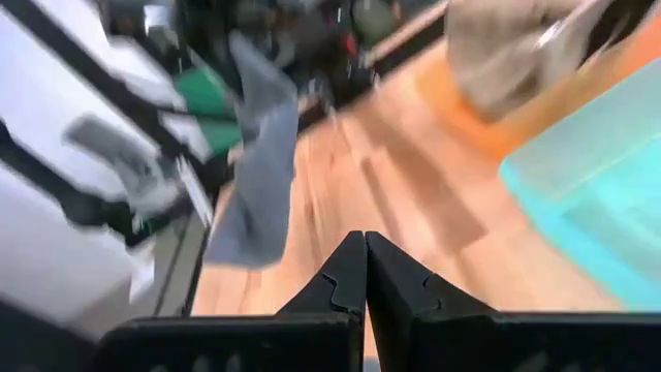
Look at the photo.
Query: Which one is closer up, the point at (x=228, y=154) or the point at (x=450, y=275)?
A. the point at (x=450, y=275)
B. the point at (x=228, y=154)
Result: A
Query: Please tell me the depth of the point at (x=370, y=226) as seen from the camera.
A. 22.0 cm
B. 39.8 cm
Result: B
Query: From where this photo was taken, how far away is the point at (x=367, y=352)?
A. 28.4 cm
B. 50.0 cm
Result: A
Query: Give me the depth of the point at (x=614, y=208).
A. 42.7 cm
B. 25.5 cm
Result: B
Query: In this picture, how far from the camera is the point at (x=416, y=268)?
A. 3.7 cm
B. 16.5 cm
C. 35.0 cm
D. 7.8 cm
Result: D
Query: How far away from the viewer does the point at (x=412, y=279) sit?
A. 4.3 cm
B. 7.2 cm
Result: B
